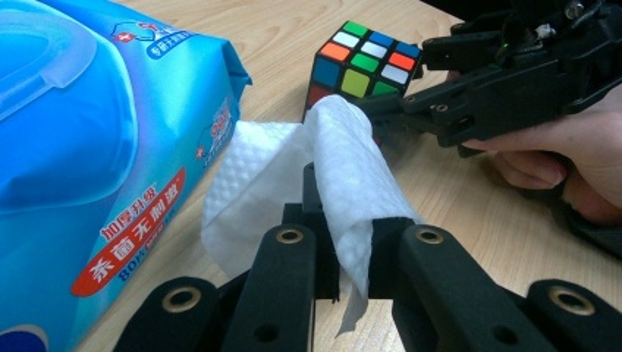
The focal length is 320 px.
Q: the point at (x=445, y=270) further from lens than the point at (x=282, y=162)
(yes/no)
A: no
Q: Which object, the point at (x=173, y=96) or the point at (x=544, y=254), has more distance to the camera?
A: the point at (x=544, y=254)
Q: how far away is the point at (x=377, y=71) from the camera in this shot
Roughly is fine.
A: 18cm
